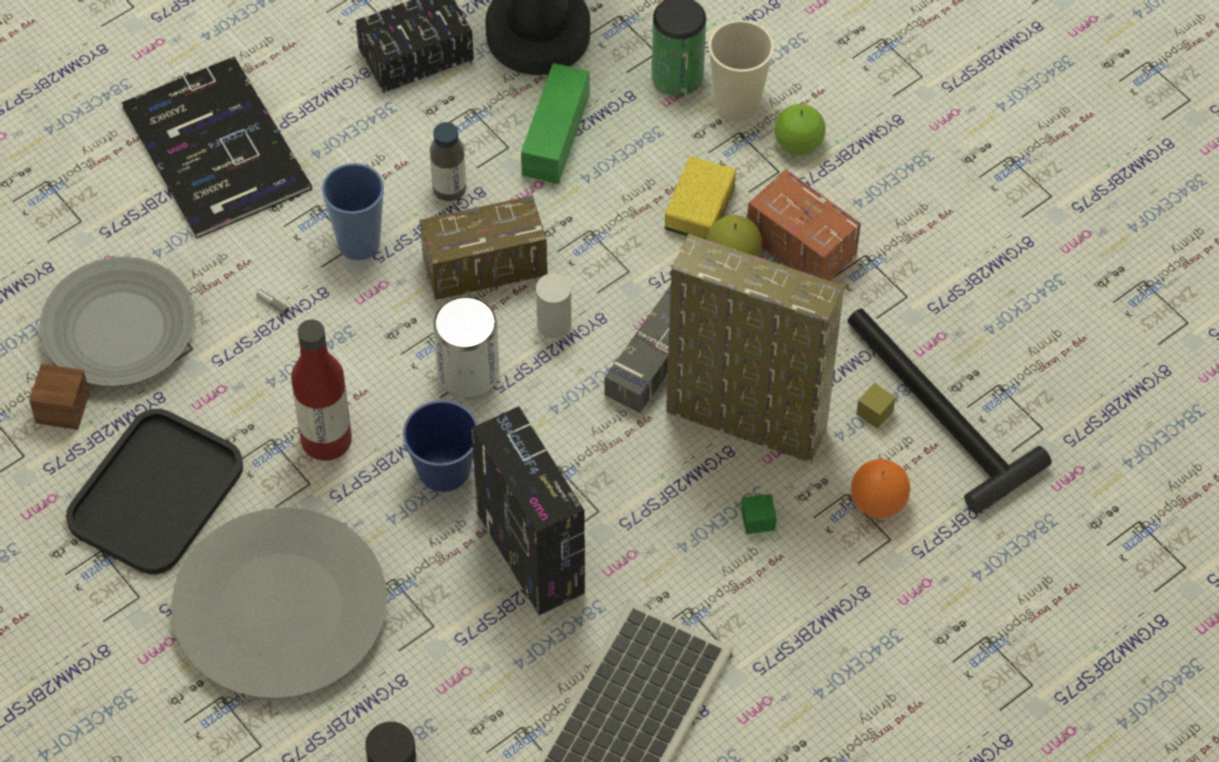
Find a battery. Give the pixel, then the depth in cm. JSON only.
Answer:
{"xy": [272, 301], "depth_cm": 370.6}

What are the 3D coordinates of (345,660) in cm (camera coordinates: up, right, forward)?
(-31.1, -29.4, 344.4)

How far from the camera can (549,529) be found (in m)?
3.340

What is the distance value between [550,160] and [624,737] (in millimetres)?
767

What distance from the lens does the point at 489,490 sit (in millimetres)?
3448

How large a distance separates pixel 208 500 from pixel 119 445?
4.99 inches

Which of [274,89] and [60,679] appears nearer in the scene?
[60,679]

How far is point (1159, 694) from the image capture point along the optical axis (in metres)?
3.443

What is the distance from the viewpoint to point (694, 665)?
3445mm

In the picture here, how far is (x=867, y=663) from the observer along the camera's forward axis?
3.462 metres

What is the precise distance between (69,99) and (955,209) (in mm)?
1113

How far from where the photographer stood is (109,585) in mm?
3511

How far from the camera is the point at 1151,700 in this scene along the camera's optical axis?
3439 millimetres

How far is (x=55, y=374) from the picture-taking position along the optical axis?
11.814ft

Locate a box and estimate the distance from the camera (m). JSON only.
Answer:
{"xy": [751, 347], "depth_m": 3.448}

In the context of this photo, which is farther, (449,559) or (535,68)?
(535,68)

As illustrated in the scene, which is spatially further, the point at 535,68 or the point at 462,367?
the point at 535,68

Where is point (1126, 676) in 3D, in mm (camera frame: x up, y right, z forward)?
(-330, 577, 3455)

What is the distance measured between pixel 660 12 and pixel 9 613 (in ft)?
3.526
